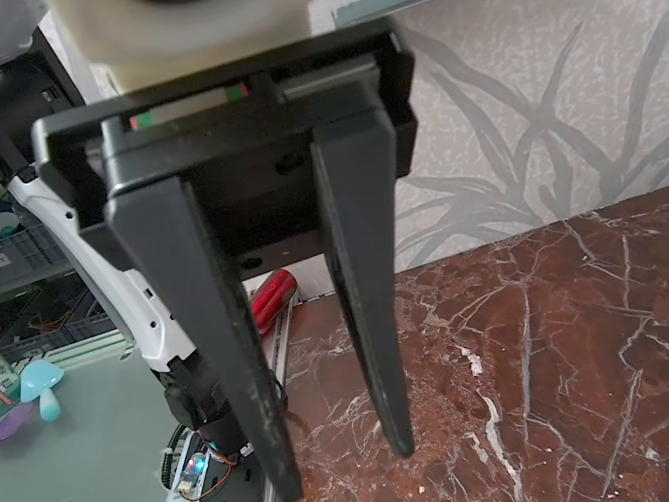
camera range to point (11, 368) (meters) = 0.82
Euclidean point (210, 196)–point (505, 25) (meters) = 0.65
depth reading for point (111, 434) (meters) = 0.63
point (210, 196) distance to camera (meters) = 0.13
depth to point (76, 450) (meters) = 0.63
